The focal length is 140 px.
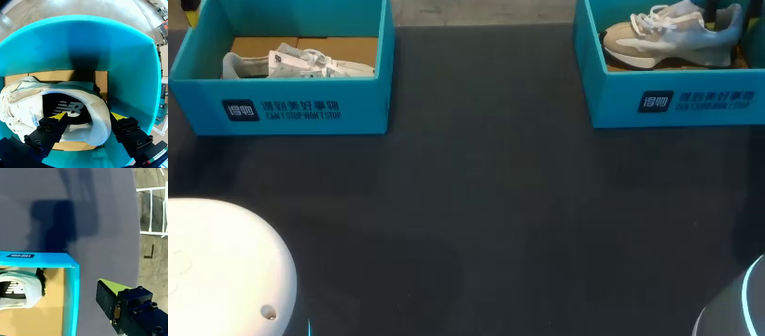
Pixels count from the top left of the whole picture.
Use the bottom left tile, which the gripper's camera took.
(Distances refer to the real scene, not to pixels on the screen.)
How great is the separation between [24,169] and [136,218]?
0.373 meters

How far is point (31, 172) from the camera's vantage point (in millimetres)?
322

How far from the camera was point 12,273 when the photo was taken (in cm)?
27.8

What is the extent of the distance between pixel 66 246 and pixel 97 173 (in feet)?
0.768

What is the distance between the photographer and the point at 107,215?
1.277ft

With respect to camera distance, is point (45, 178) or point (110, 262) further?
point (110, 262)

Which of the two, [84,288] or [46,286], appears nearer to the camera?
[46,286]

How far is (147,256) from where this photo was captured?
139.0 cm

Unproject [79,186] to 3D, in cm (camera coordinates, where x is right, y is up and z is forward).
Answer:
(-0.5, 18.1, 36.1)

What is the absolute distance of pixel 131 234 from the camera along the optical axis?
416 millimetres

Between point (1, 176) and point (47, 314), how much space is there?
42.7cm

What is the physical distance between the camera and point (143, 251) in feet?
4.490

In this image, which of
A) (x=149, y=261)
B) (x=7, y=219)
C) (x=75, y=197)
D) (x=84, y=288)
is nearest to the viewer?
(x=7, y=219)

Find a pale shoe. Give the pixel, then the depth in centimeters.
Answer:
[10,288], 29.4 centimeters

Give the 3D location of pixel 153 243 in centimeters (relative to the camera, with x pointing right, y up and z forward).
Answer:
(77.6, 5.3, 139.9)

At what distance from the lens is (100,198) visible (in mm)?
379

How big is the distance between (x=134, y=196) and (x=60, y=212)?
247 millimetres

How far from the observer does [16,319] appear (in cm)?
35.1
